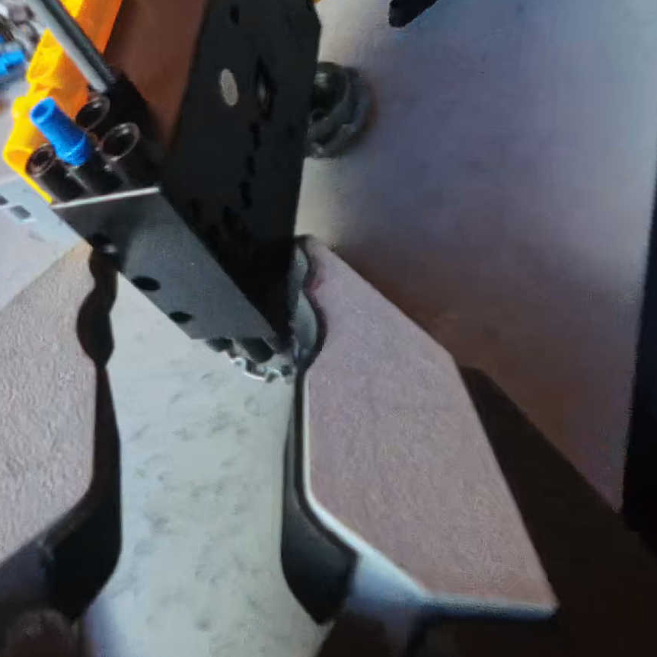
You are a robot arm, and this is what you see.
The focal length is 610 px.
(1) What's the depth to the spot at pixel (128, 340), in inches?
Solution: 7.3 inches
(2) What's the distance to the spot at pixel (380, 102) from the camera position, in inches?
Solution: 8.9 inches
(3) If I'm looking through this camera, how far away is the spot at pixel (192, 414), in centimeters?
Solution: 17.6 centimeters
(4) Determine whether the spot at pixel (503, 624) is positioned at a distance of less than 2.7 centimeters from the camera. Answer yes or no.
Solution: No
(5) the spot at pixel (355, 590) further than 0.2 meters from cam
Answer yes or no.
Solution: No
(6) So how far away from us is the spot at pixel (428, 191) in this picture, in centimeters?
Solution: 21.0 centimeters
